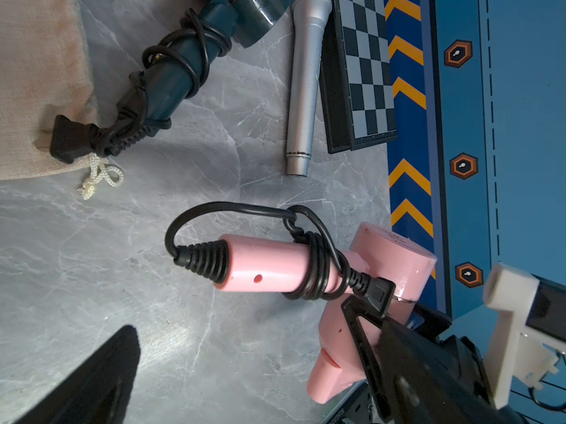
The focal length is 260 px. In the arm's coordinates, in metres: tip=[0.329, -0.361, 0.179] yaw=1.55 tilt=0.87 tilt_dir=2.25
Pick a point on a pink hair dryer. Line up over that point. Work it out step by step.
Pink hair dryer: at (266, 264)
Going straight down, the gripper lands at: (127, 264)
Error right in the image ≈ 0.048 m
Error up in the image ≈ 0.010 m
Image right, in the arm's axes = (cos(yaw), sin(yaw)) = (cos(1.55), sin(1.55)) = (0.021, 1.000)
Image up, in the arm's axes = (-sin(yaw), cos(yaw)) = (-1.000, 0.021)
Move = error right * image right + error up * image up = 0.048 * (0.021, 1.000) + 0.010 * (-1.000, 0.021) = (-0.009, 0.048) m
Goal = tip + move = (0.329, -0.361) + (-0.009, 0.048) = (0.320, -0.313) m
Length of the move = sqrt((-0.009)^2 + 0.048^2) = 0.049 m
Lined up already (within 0.02 m)? 0.049 >= 0.02, so no
